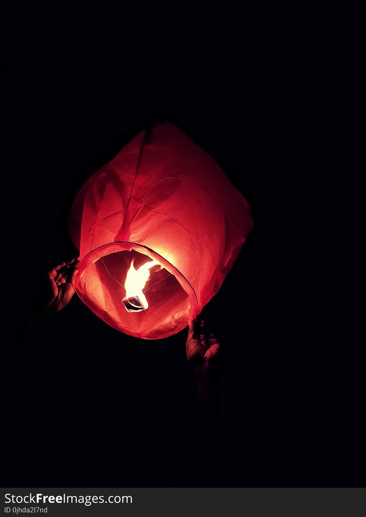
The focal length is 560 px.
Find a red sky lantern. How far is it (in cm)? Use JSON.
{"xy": [157, 230], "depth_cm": 176.1}
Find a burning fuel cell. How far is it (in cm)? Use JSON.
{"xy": [137, 287], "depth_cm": 189.5}
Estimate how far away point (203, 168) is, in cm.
187.2
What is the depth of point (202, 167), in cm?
187.2
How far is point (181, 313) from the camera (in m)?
1.948
